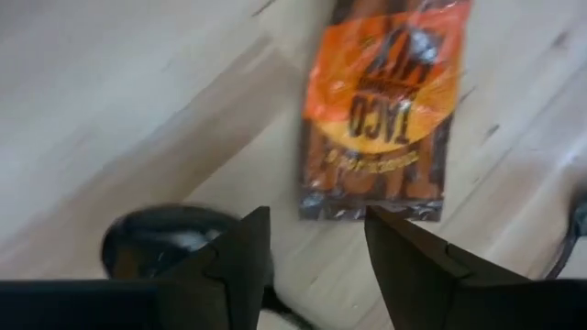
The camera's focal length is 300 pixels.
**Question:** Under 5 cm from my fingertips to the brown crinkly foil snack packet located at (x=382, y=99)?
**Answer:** No

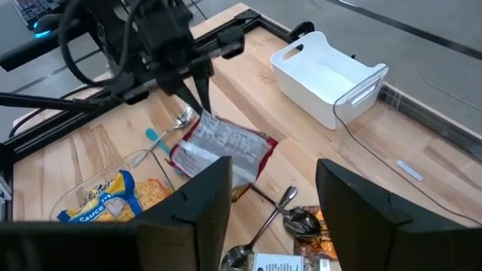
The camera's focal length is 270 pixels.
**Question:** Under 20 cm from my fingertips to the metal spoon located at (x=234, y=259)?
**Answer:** No

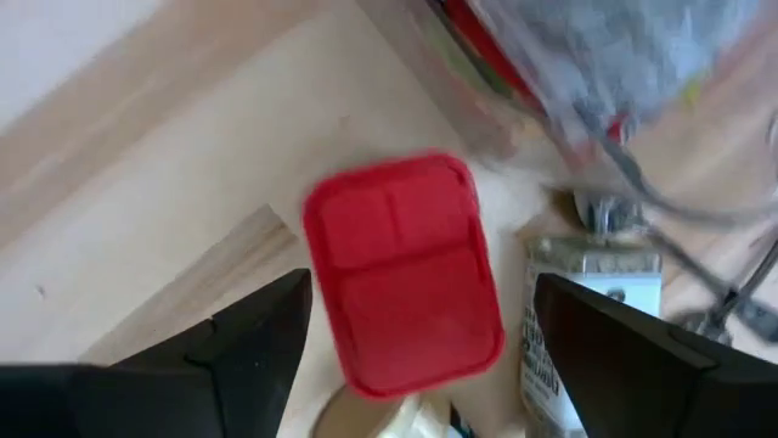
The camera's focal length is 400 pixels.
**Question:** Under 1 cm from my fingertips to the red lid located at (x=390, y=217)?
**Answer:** No

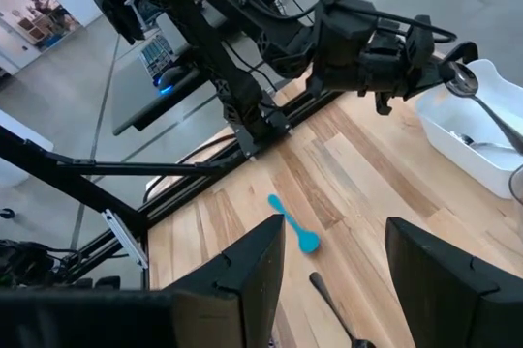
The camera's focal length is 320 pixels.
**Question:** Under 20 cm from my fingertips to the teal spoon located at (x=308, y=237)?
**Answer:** No

